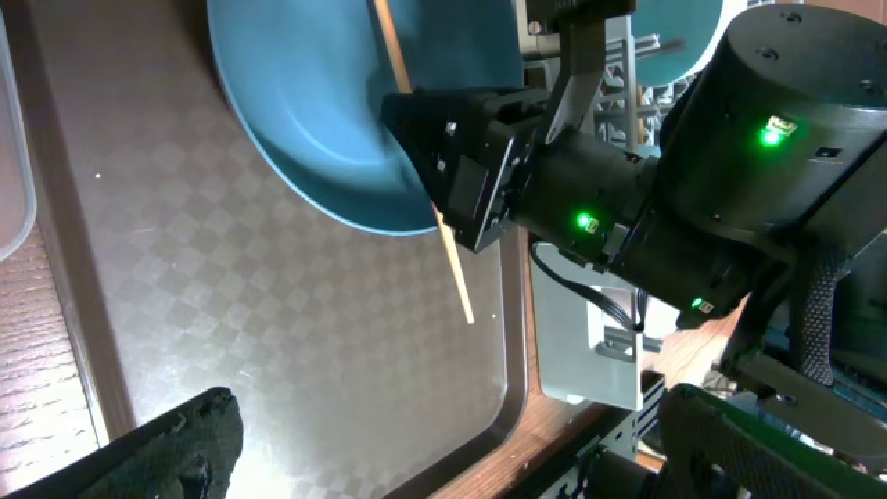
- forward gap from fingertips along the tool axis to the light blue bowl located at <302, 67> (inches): 8.2
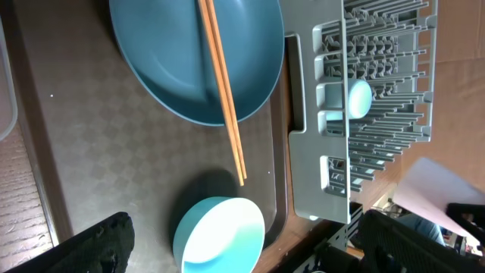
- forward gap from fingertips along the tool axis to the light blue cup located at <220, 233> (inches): 6.7
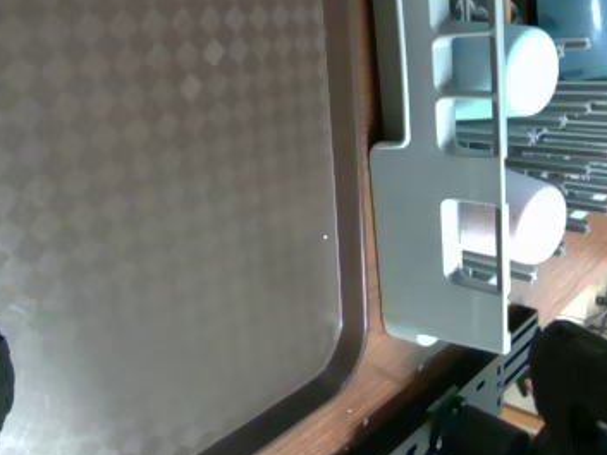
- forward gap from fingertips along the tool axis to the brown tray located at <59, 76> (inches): 6.9
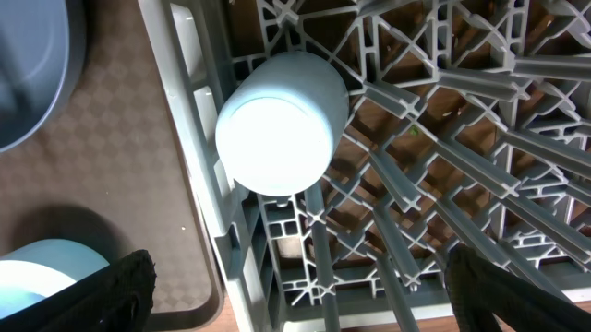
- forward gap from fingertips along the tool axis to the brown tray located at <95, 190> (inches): 6.1
